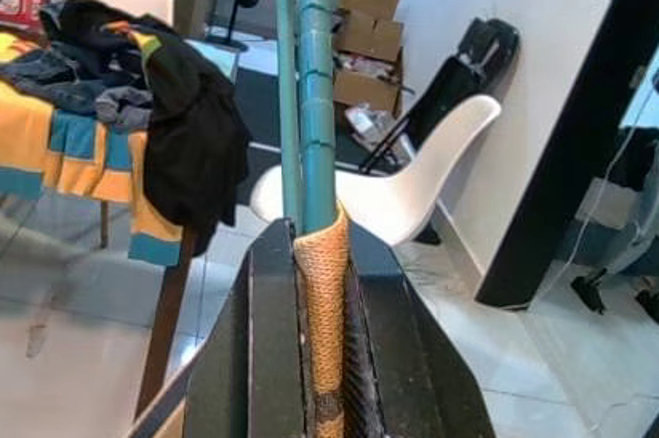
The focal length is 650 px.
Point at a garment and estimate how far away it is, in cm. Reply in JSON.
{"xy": [122, 106], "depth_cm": 99.2}
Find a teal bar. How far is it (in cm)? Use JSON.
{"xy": [322, 104], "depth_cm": 9.6}
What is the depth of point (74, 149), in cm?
96.5
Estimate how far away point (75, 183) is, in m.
0.984
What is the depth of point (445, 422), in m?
0.068
